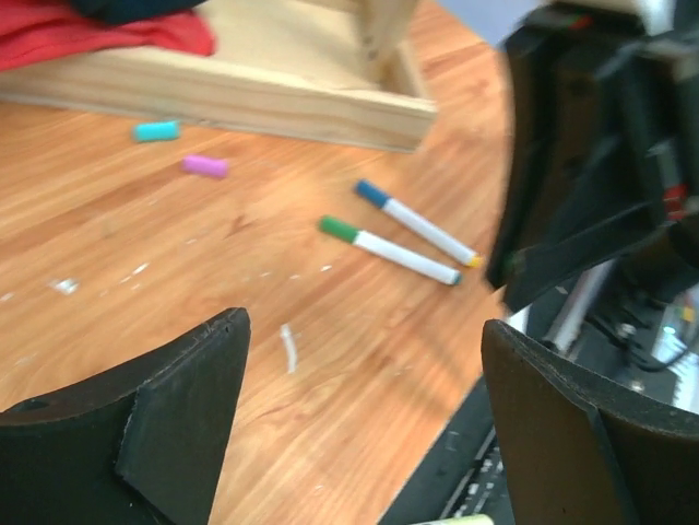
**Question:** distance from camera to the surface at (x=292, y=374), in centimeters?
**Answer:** Close to 29.8 centimeters.

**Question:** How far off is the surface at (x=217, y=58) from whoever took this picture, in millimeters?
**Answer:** Approximately 432 millimeters.

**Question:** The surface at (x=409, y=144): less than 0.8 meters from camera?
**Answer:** Yes.

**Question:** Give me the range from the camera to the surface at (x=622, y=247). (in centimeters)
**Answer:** Maybe 21.8 centimeters.

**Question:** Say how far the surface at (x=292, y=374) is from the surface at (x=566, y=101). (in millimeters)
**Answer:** Looks like 215 millimeters.

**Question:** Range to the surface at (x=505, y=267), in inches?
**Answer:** The depth is 9.3 inches.

